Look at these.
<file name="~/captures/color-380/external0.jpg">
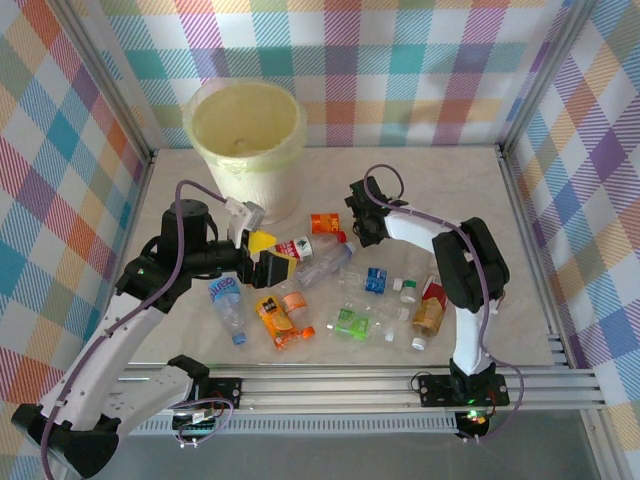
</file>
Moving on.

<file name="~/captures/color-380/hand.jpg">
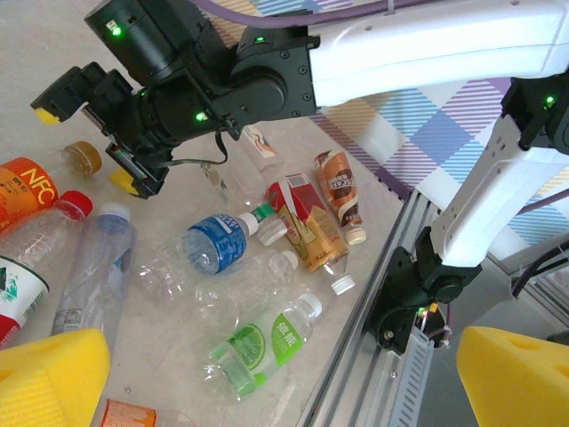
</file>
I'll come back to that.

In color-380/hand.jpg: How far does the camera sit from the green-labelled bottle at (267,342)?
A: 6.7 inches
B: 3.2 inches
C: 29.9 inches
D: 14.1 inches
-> D
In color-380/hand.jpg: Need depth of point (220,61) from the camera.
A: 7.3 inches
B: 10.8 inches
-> B
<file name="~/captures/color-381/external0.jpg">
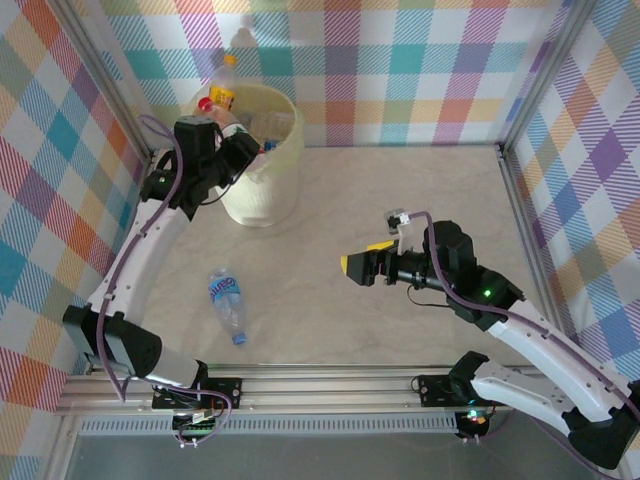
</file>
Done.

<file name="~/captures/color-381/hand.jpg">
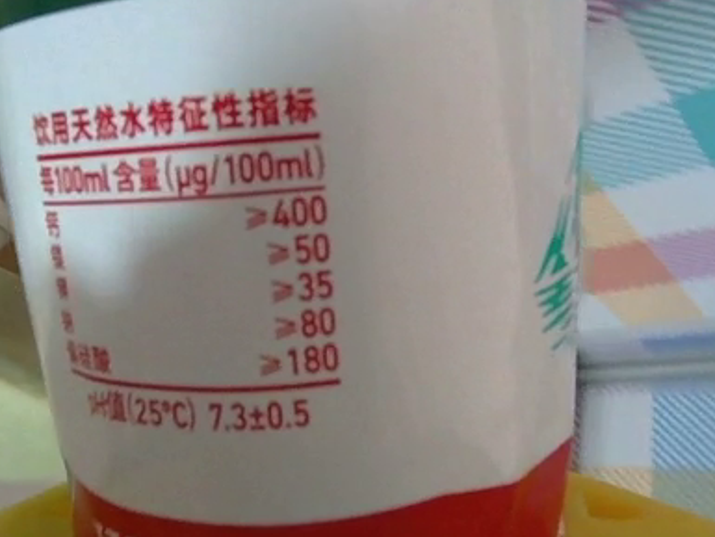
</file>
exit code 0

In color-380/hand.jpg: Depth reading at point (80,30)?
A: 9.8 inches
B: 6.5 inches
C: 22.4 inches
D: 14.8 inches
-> C
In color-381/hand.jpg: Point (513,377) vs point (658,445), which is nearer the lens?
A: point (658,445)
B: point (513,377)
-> B
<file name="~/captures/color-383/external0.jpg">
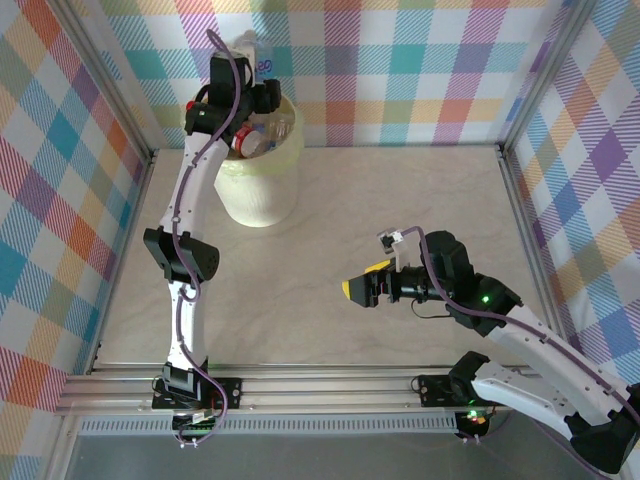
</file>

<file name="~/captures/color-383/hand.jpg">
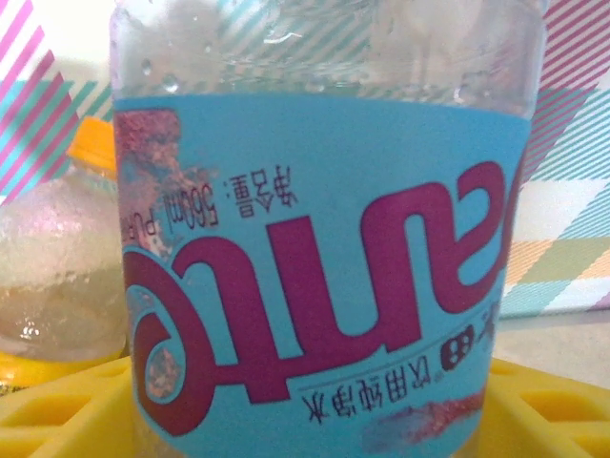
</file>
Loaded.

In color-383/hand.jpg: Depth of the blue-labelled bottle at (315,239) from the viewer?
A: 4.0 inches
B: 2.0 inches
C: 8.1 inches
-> B
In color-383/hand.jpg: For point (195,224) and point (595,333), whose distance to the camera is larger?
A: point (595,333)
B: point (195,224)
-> A
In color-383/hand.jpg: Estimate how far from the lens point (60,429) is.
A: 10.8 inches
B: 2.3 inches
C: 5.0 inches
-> B
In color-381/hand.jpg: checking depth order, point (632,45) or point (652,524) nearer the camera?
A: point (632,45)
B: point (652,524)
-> B
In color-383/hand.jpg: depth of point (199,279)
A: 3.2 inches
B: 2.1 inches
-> B
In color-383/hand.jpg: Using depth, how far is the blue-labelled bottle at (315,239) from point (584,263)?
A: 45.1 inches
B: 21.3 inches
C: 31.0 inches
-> B
